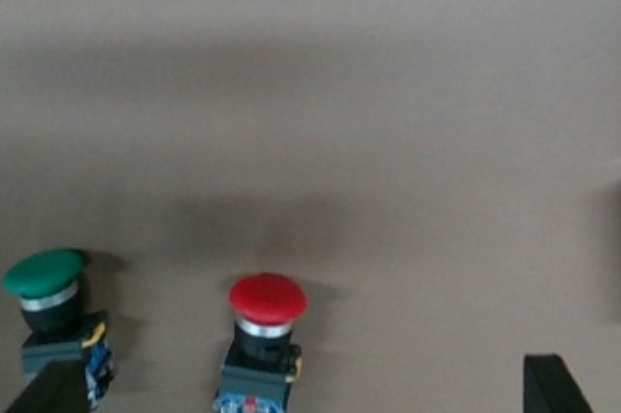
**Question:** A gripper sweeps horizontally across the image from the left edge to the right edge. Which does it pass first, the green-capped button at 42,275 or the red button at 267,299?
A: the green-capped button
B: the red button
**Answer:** A

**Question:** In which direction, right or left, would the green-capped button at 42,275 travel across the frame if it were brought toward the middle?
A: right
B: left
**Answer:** A

